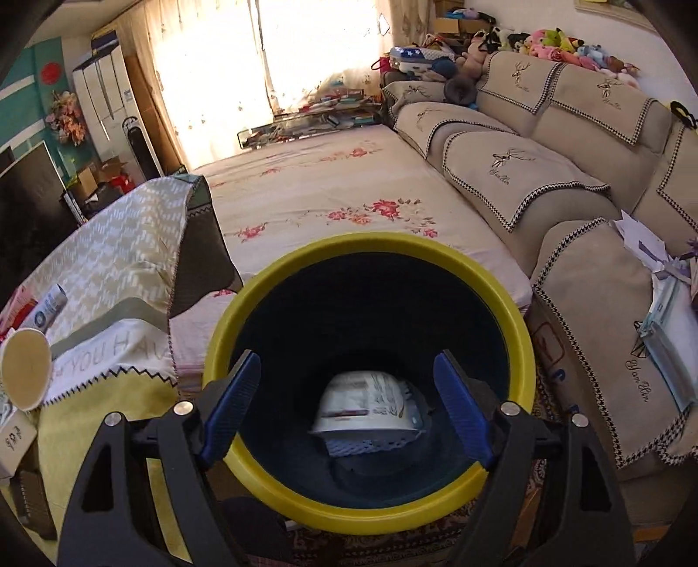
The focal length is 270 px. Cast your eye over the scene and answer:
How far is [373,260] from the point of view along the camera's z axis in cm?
24.4

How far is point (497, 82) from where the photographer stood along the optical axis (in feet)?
3.81

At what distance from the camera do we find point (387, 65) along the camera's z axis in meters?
1.72

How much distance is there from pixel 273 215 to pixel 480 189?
35.40 inches

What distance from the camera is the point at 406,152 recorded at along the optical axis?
1.50m

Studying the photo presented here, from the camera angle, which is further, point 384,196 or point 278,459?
point 384,196

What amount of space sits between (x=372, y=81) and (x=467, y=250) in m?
2.15

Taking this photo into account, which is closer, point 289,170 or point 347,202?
point 347,202

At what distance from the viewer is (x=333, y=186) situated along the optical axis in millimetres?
1301

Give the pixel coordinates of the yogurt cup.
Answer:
(371, 404)

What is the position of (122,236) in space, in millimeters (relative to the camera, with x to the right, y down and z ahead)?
(-267, -58, 233)

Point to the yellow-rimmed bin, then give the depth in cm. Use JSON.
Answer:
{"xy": [262, 301], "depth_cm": 22.0}

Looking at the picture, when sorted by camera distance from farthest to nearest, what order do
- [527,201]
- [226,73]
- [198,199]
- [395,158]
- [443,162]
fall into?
[226,73] → [395,158] → [443,162] → [527,201] → [198,199]

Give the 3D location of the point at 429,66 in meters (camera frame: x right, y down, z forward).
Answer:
(0.612, -1.626, 1.431)

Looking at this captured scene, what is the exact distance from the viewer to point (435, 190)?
3.821ft

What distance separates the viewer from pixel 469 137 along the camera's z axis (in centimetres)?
95.5

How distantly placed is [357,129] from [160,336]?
2.23 m

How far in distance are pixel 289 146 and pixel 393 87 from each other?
93.0 centimetres

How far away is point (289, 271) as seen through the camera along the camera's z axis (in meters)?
0.23
